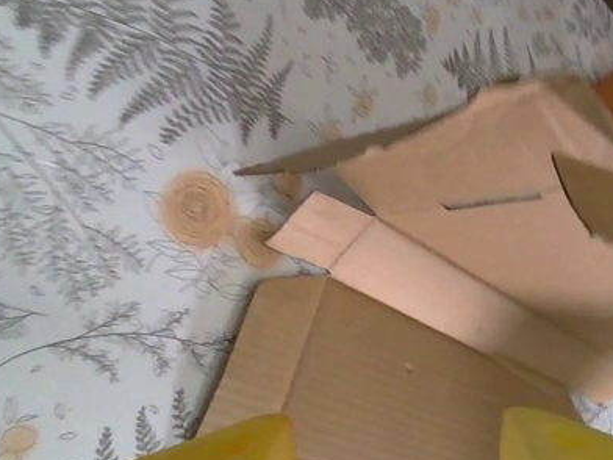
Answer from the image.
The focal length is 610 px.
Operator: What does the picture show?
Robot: An open brown cardboard box lies on a pale surface patterned with grey ferns and orange flowers, with two yellow gripper fingertips at the bottom edge.
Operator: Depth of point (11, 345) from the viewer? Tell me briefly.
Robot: 27.9 cm or so.
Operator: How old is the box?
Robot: Can't tell from the photo.
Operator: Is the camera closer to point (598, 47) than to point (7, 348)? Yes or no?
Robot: No.
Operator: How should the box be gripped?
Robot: Pinch one of its flaps or walls gently so the thin cardboard doesn't crumple.
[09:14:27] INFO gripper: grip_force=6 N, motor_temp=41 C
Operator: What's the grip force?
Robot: 6 N
